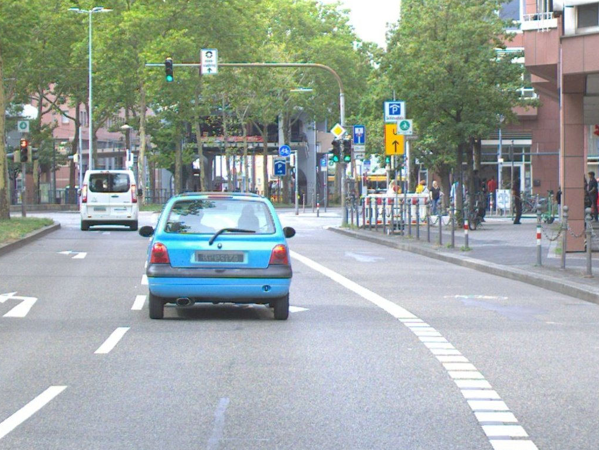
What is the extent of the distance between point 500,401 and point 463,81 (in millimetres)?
55251

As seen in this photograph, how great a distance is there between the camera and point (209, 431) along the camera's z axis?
1241cm

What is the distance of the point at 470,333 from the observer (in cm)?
2022

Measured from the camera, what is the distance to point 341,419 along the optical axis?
13.0 m

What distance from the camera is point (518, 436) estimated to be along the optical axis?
12.2 metres

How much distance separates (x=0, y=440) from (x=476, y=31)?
58876mm

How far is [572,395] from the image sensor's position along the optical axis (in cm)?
1464

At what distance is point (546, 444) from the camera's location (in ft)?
39.1

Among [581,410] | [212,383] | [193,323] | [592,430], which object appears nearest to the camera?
[592,430]

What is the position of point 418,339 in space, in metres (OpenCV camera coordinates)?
(1.14, 1.09, 19.35)

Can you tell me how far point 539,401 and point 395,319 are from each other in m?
8.27

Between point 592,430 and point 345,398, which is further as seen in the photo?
point 345,398

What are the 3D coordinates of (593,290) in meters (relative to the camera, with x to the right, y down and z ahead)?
(4.12, 0.91, 28.36)

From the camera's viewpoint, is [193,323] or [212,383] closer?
[212,383]

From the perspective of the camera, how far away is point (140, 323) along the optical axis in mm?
21446

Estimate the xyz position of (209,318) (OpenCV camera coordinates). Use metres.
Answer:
(-1.01, 1.02, 22.42)

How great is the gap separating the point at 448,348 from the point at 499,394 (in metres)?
4.05

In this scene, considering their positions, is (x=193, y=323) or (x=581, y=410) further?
(x=193, y=323)

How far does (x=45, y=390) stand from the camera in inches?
581

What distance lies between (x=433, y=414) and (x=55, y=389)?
9.92ft

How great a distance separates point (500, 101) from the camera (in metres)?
67.4

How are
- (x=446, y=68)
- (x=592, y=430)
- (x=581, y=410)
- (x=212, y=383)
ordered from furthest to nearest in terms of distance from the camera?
(x=446, y=68)
(x=212, y=383)
(x=581, y=410)
(x=592, y=430)

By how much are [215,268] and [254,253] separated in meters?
0.44
